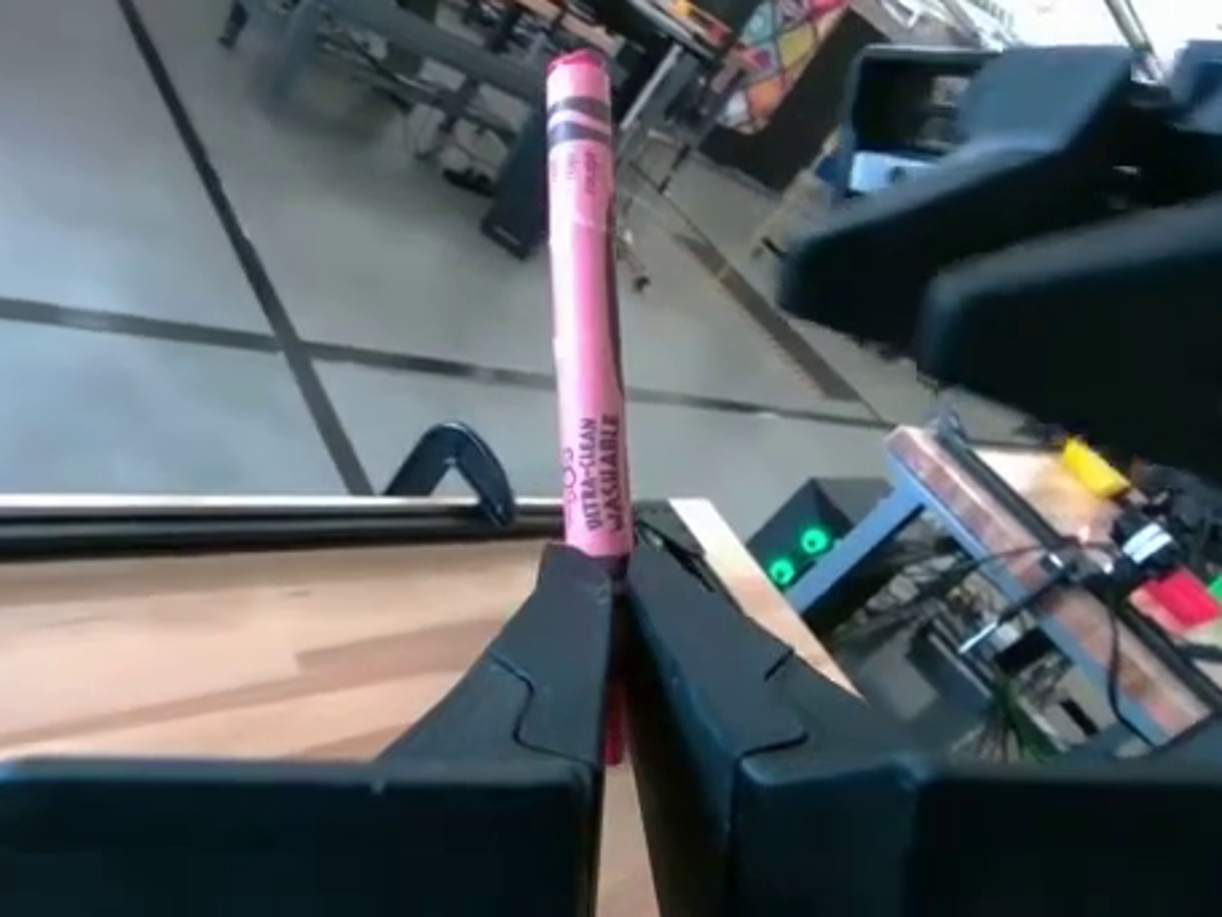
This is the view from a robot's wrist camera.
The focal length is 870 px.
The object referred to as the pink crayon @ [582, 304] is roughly 2 inches long.
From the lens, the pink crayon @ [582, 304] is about 4 inches away.
